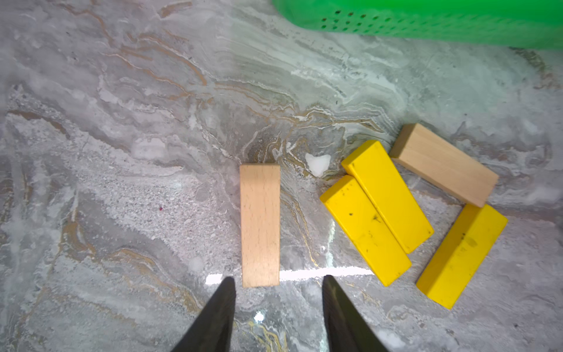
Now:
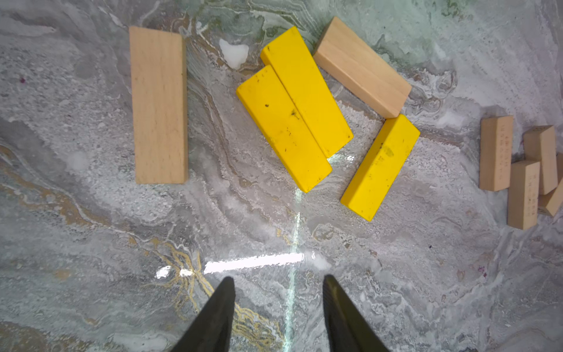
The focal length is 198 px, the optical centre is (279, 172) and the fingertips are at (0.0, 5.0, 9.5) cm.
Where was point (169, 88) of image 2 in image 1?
[269, 210]
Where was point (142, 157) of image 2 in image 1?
[248, 266]
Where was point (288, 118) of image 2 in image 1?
[370, 222]
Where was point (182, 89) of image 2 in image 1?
[279, 209]
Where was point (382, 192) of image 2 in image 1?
[463, 281]
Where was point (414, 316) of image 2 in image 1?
out of view
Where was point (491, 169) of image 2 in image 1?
out of view
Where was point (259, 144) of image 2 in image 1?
[338, 238]
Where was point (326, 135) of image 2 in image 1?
[406, 234]
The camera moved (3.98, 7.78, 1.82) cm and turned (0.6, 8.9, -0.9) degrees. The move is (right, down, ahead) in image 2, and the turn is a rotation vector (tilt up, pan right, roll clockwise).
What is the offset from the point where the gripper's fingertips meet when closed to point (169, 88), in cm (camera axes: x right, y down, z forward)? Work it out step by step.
Same point in image 1: (269, 210)
Lens distortion: small
With the camera's turn undone = (269, 210) rotated by (-0.6, -8.9, 0.9) degrees = (237, 213)
Parallax in y = 213 - 88 = 125 px
Pixels from centre = 213 - 172 = 41 px
Depth = (focal length · move down - pixels from centre · move ahead) / parallax = (198 · 7.78 - 41 · 1.82) / 125 = (1540.44 - 74.62) / 125 = 1465.82 / 125 = 11.7 cm
Right of the camera ≈ -6.5 cm
Down from the camera ≈ -4.7 cm
Offset = (right, down, depth) - fingertips = (-6.5, -4.7, 11.7) - (0.0, 5.0, 9.5) = (-6.5, -9.7, 2.2) cm
Between the fingers? no
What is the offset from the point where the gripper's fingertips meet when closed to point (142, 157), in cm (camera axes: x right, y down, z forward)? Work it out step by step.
Same point in image 1: (248, 266)
Lens distortion: small
With the camera's turn undone = (248, 266) rotated by (-0.6, -8.9, 0.9) degrees = (214, 271)
Parallax in y = 271 - 157 = 114 px
Pixels from centre = 271 - 172 = 99 px
Depth = (focal length · move down - pixels from centre · move ahead) / parallax = (198 · 7.78 - 99 · 1.82) / 114 = (1540.44 - 180.18) / 114 = 1360.26 / 114 = 11.9 cm
Right of the camera = (x - centre x) · depth / focal length = (142 - 279) · 11.9 / 198 = -8.2 cm
Down from the camera = (y - centre y) · depth / focal length = (157 - 172) · 11.9 / 198 = -0.9 cm
Offset = (right, down, depth) - fingertips = (-8.2, -0.9, 11.9) - (0.0, 5.0, 9.5) = (-8.2, -5.9, 2.4) cm
Between the fingers? no
